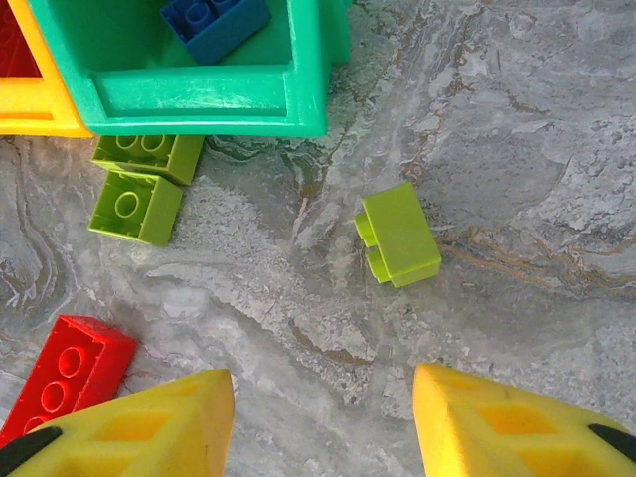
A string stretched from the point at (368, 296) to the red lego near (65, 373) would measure 13.8 centimetres.
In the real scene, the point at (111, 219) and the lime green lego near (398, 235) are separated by 14.2 centimetres, point to point.
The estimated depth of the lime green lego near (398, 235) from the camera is 13.8 centimetres.
